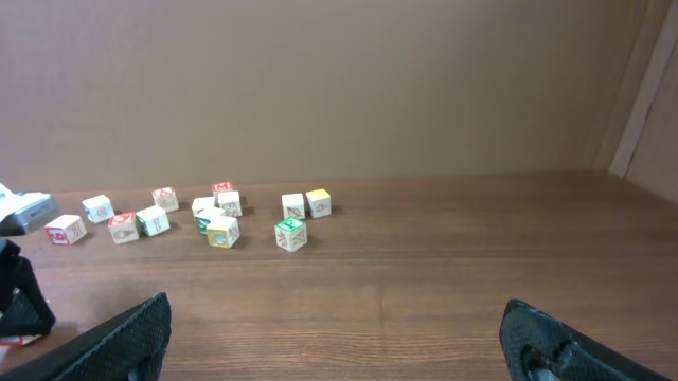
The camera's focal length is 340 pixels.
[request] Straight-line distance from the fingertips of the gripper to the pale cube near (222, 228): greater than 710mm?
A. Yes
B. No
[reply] B
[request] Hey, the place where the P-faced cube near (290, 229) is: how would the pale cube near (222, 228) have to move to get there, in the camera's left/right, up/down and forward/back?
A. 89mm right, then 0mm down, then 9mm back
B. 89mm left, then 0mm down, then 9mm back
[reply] A
